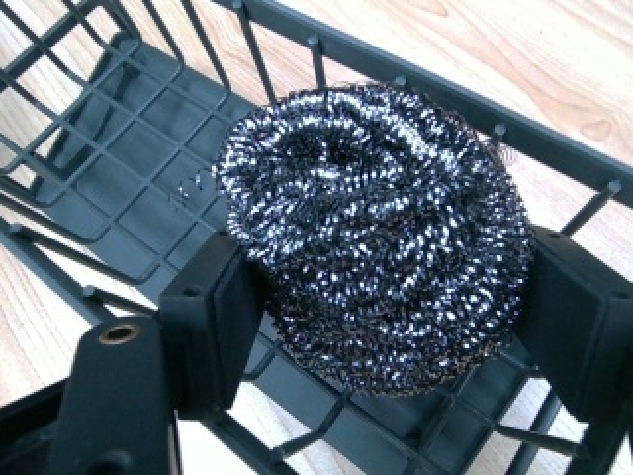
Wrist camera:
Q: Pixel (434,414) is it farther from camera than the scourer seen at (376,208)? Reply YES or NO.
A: YES
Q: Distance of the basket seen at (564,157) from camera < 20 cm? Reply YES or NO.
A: YES
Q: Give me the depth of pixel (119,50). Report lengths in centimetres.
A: 21.0 cm
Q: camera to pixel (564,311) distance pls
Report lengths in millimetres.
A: 73 mm
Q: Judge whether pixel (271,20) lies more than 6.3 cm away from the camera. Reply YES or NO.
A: YES
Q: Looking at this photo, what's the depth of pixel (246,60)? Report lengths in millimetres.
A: 247 mm
